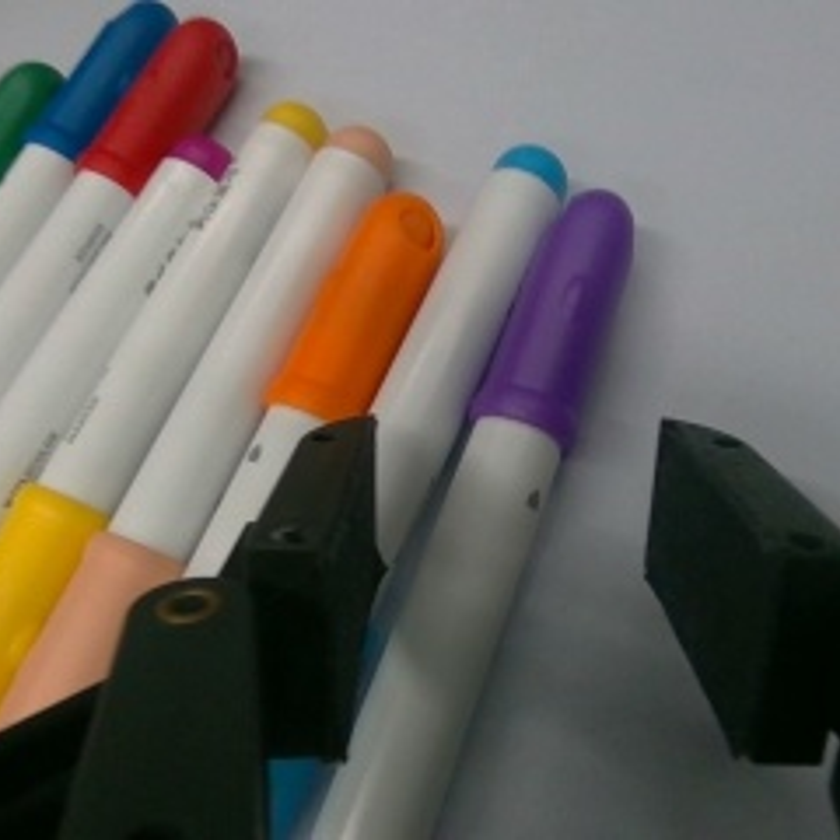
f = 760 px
> how far away is the purple cap located at 530,393 from the marker located at 386,792
A rough figure will do. Spell it out.
Two inches
> With the gripper opened to 1 inch, will the purple cap located at 530,393 fit between the fingers? Return a boolean.
True
